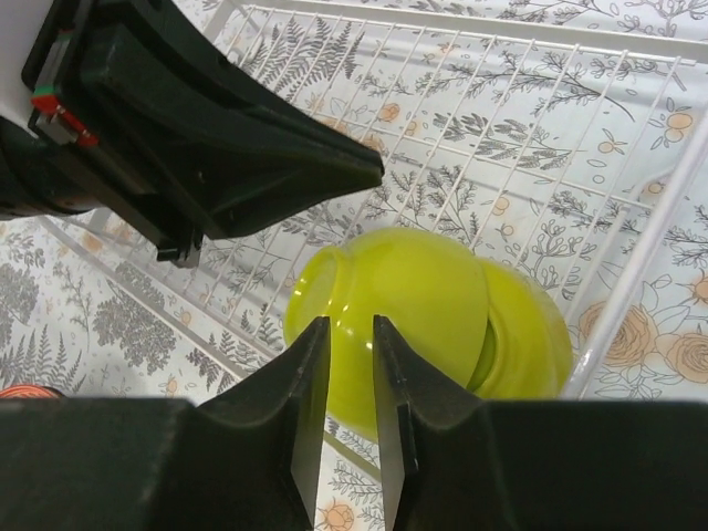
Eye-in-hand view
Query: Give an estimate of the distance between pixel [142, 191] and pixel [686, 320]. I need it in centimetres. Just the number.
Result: 28.1
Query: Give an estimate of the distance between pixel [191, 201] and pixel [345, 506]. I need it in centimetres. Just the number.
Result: 22.3
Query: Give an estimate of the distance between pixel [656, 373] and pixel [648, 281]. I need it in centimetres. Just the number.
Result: 5.2
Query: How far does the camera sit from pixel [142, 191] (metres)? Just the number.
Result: 0.163
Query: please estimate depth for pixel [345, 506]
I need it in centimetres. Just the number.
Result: 28.7
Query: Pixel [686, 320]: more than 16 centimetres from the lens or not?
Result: Yes
